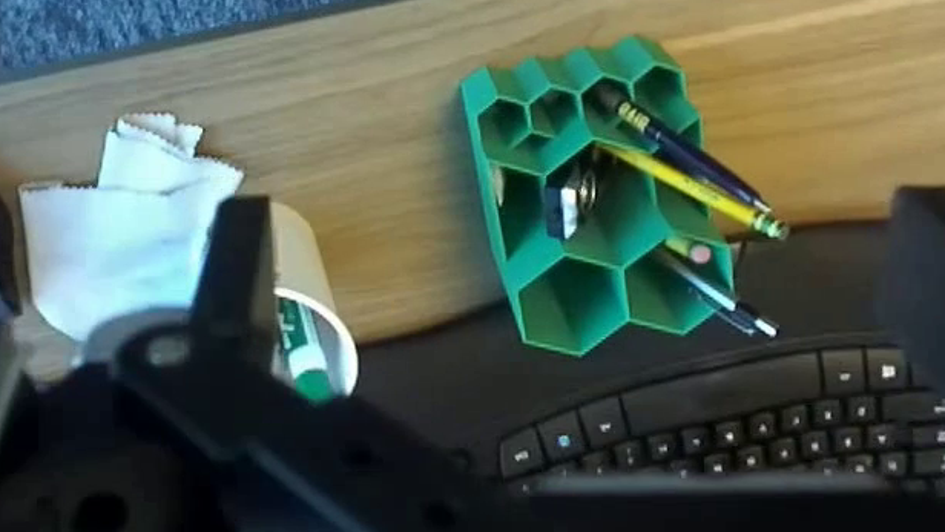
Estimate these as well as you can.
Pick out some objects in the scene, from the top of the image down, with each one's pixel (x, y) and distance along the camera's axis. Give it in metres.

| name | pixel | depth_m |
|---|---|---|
| green honeycomb pen holder | [526, 121] | 0.547 |
| black pen | [668, 144] | 0.520 |
| white cloth | [134, 239] | 0.597 |

